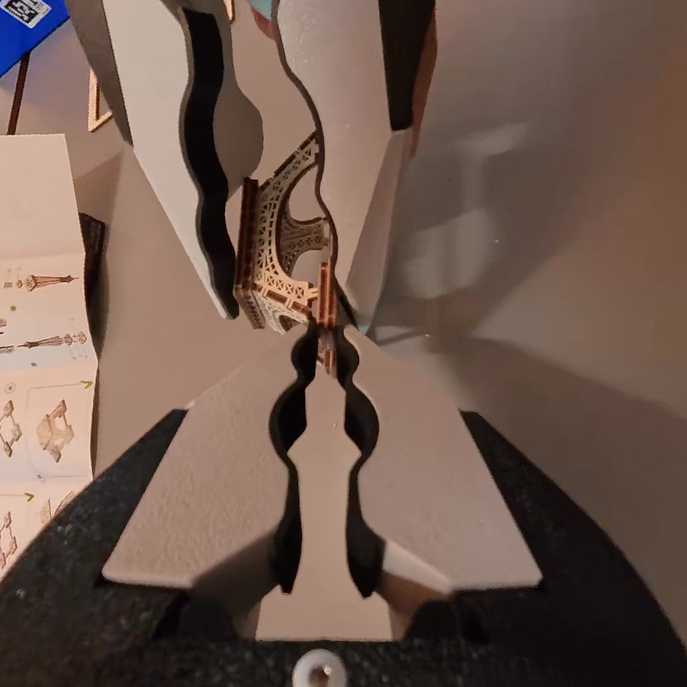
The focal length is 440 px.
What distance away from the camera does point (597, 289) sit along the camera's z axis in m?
0.18

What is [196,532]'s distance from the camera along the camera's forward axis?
0.07 meters

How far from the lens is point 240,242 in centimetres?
16.7

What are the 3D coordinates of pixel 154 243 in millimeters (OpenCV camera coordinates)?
(-136, -70, 318)

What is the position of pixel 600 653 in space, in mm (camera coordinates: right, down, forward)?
(32, 39, 55)

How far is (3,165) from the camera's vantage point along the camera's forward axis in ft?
1.05

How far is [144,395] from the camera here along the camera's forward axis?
0.29 meters

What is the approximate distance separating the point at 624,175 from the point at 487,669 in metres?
0.19

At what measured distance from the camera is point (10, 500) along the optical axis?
316 mm

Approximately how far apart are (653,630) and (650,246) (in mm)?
153

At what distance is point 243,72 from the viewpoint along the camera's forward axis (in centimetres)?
30.8

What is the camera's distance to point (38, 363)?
1.050ft

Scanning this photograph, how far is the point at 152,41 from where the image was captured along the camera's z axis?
0.404ft

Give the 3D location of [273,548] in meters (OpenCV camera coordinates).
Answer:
(-0.011, 0.032, 0.067)

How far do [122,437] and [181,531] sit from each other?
0.846 feet
